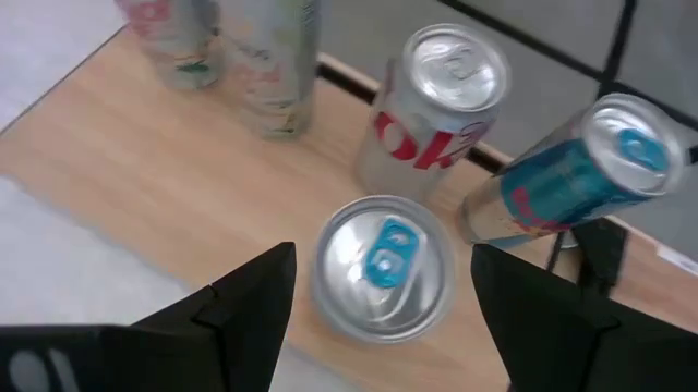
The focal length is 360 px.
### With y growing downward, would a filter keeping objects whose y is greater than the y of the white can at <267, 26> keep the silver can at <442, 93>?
Yes

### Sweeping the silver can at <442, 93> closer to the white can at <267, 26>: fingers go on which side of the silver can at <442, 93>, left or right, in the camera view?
Right

